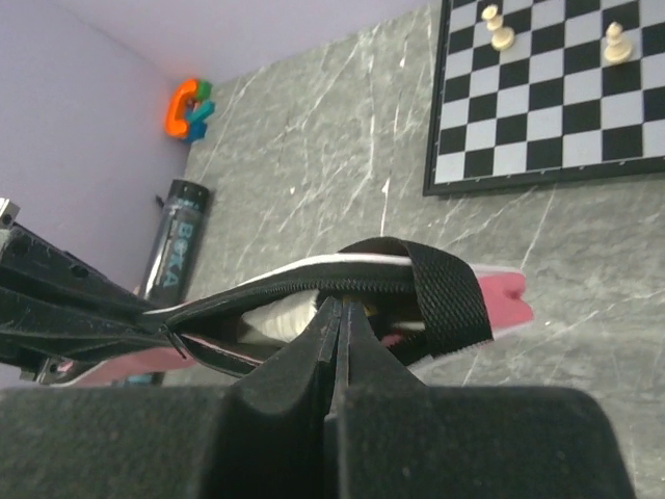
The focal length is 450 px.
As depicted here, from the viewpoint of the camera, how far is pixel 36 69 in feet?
2.568

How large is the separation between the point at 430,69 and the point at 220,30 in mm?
406

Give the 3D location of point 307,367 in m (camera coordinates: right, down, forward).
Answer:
(-0.005, 0.022, 0.085)

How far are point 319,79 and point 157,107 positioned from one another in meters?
0.398

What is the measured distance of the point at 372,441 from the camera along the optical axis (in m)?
0.031

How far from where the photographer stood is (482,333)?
150 mm

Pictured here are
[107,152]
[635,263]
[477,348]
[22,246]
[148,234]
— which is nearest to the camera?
[22,246]

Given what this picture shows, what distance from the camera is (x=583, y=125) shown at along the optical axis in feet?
1.451

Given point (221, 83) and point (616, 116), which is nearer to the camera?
point (616, 116)

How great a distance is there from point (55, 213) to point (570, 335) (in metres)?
0.812

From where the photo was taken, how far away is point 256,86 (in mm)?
866

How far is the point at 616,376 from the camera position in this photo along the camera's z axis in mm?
386

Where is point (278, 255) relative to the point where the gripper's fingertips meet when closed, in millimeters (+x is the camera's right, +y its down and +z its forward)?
(-85, -9, 551)

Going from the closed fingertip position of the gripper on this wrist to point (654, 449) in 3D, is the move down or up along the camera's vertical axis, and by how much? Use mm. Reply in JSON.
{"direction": "down", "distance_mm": 149}

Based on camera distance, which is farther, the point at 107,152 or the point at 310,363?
the point at 107,152

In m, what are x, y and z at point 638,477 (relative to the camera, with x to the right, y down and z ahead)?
(0.255, 0.191, 0.359)

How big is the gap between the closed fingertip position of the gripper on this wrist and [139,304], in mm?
182

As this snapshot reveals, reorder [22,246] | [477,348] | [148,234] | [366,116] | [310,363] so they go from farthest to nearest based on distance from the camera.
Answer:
1. [148,234]
2. [366,116]
3. [477,348]
4. [22,246]
5. [310,363]

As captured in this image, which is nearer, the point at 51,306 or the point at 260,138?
the point at 51,306

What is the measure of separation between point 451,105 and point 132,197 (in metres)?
0.653

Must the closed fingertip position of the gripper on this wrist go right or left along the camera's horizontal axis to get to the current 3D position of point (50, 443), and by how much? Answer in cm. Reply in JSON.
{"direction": "left", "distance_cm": 2.3}

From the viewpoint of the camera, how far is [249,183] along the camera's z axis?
794 mm

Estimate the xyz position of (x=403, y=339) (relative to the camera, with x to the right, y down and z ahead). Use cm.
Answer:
(2.5, 3.1, 15.6)

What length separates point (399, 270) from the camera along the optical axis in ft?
0.517

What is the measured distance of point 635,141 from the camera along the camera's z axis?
0.408m

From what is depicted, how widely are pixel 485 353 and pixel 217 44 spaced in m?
0.717

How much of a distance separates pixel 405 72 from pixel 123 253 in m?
0.623
